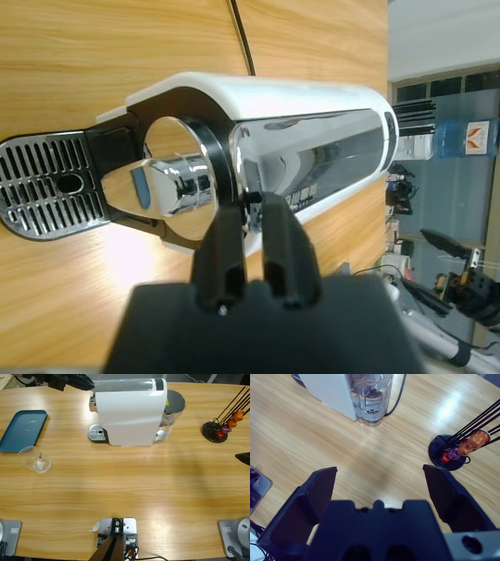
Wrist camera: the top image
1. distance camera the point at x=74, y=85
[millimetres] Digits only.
256
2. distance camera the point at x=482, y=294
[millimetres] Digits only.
410
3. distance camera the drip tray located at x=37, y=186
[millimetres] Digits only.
214
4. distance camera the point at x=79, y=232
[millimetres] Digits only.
260
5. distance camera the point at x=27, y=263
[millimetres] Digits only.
229
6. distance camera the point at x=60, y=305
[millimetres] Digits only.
247
